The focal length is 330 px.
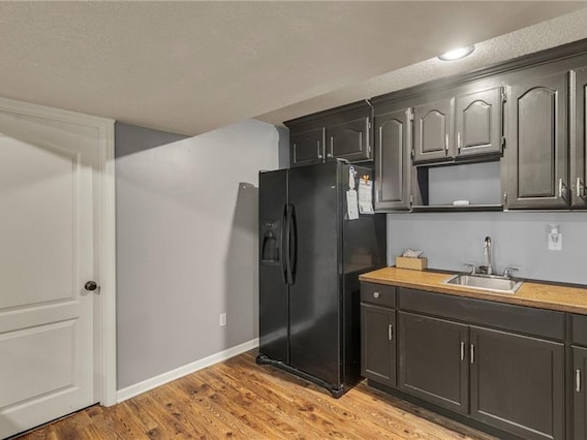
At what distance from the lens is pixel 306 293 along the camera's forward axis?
2750 millimetres

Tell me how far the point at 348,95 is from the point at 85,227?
7.46 ft

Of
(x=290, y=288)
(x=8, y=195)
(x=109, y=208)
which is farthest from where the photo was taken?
(x=290, y=288)

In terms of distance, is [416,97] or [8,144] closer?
[8,144]

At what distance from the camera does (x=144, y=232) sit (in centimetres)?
262

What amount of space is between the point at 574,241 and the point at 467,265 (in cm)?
69

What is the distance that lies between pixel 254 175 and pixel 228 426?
226 cm

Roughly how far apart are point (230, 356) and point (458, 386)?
6.68 ft

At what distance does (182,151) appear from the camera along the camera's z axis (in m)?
2.86

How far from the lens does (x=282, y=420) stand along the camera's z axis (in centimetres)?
226

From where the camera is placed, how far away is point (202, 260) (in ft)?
9.88

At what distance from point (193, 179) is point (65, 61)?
149 centimetres

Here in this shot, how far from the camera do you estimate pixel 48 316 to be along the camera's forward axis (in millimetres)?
2180

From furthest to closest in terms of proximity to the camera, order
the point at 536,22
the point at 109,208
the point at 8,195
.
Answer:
the point at 109,208 → the point at 8,195 → the point at 536,22

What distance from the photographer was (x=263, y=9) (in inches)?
45.7

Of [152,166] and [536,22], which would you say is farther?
[152,166]

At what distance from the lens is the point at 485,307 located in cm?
205

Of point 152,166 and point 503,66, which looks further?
point 152,166

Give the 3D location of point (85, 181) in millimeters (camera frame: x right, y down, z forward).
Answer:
(-1480, -275, 2325)

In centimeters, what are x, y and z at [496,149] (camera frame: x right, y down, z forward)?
(138, -48, 224)

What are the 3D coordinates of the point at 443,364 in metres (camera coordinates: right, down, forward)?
(1.02, 0.98, 2.23)

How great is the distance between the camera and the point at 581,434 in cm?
175

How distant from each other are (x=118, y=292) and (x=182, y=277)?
0.53 m
